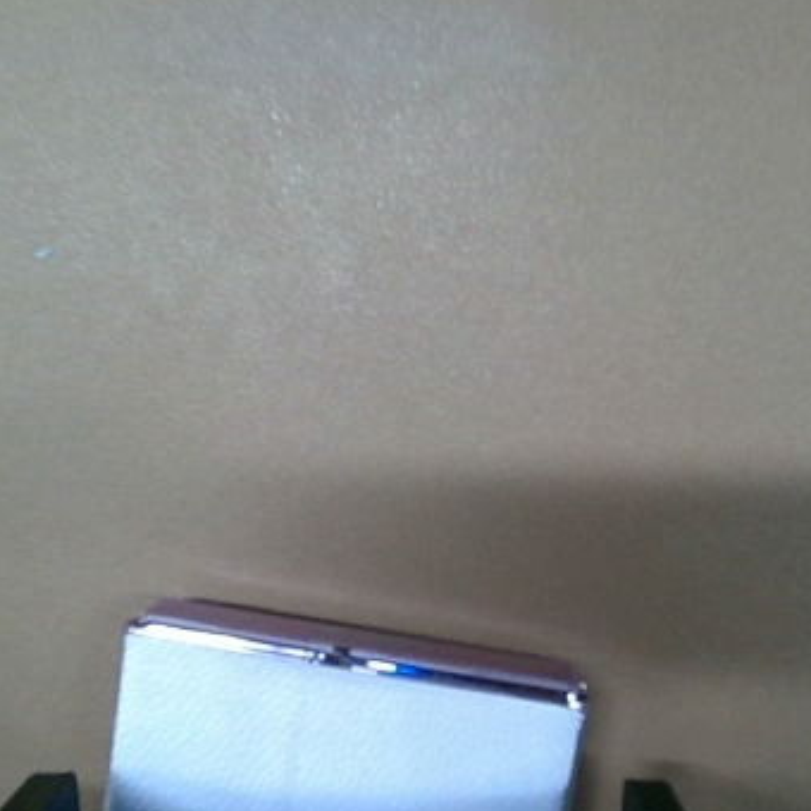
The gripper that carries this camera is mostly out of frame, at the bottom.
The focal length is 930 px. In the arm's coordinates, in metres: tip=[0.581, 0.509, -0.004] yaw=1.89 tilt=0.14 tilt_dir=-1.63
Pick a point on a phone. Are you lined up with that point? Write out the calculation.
Phone: pixel (337, 797)
Going straight down, the gripper lands at: (360, 802)
Gap right in the image ≈ 0.001 m
Gap up in the image ≈ 0.010 m
Image right, in the arm's axes = (cos(yaw), sin(yaw)) = (cos(1.89), sin(1.89)) = (-0.314, 0.949)
Image up, in the arm's axes = (-sin(yaw), cos(yaw)) = (-0.949, -0.314)
Move = gap right · image right + gap up · image up = 0.001 · (-0.314, 0.949) + 0.010 · (-0.949, -0.314) = (-0.010, -0.002) m
Target = tip + move = (0.581, 0.509) + (-0.010, -0.002) = (0.571, 0.507) m
Length of the move = √((-0.010)² + (-0.002)²) = 0.010 m
Lined up (within 0.02 m)? 0.010 < 0.02, so yes
